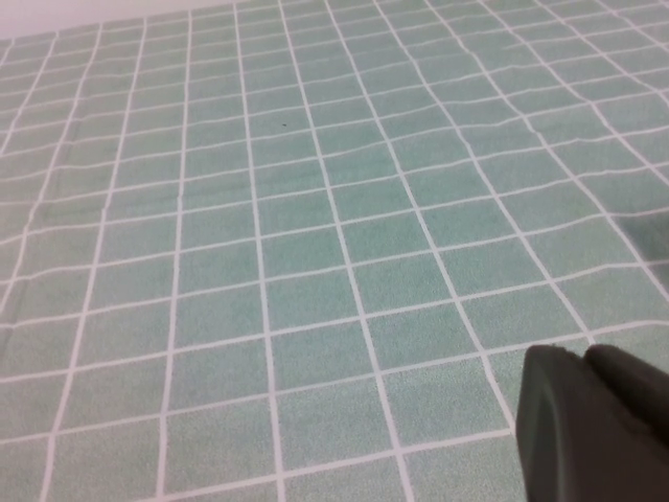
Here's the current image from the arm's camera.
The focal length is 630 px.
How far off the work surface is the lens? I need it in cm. 22.3
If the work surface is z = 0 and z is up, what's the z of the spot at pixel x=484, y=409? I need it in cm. 0.0
